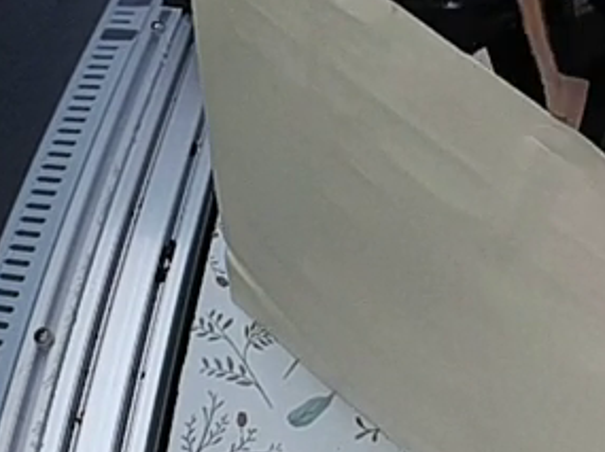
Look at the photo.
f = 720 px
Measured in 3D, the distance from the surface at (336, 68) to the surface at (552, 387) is 0.12 m.
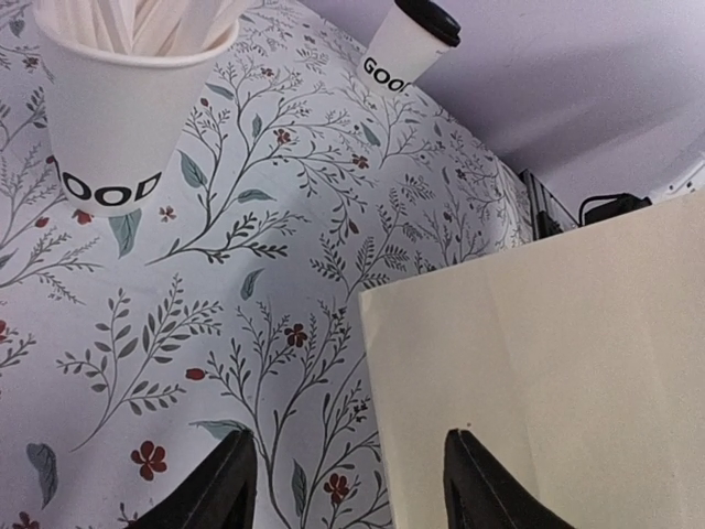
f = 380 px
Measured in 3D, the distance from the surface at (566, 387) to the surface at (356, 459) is 0.12 m.
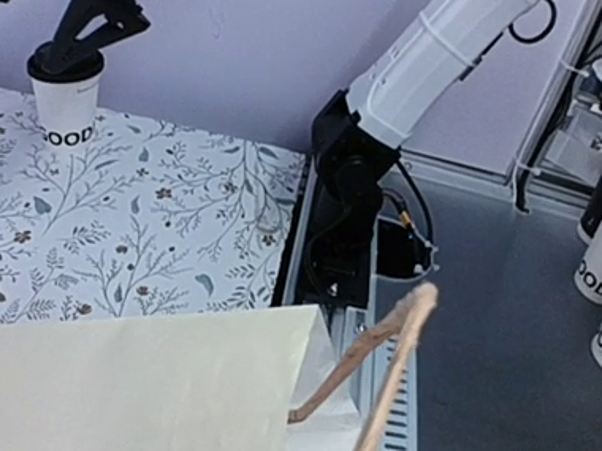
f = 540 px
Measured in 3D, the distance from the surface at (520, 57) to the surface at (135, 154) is 0.50 m.
